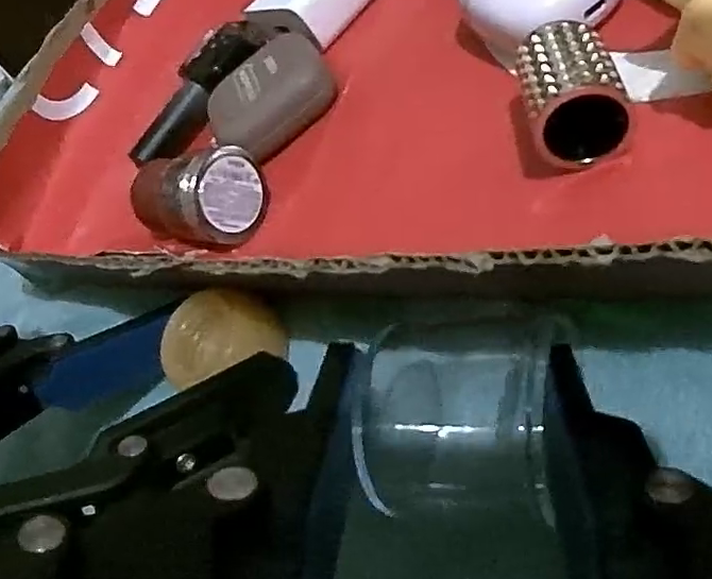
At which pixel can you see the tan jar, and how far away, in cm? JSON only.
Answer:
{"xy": [221, 333], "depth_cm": 16.4}

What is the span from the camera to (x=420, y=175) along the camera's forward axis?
18.0 centimetres

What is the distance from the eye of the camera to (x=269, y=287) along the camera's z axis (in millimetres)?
158

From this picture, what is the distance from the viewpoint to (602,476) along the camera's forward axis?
83mm

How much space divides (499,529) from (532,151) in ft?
0.31

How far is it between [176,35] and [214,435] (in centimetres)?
22.8

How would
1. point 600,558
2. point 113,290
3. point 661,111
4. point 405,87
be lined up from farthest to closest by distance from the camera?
point 113,290, point 405,87, point 661,111, point 600,558

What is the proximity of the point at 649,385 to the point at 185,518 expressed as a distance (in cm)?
8.9

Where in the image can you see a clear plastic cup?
(453, 418)

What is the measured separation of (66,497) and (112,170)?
0.19 meters

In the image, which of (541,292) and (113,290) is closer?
(541,292)

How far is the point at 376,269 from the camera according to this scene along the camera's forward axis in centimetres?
11.6

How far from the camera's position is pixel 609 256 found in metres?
0.09

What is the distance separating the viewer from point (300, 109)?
8.42 inches

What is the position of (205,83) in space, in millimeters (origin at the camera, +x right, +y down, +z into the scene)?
(-64, -83, 256)

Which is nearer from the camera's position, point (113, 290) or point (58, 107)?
point (113, 290)

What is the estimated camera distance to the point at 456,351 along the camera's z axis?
11.1cm

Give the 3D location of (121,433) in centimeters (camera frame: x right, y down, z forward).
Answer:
(-5.3, 3.3, 13.7)

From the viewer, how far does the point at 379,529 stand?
0.443ft
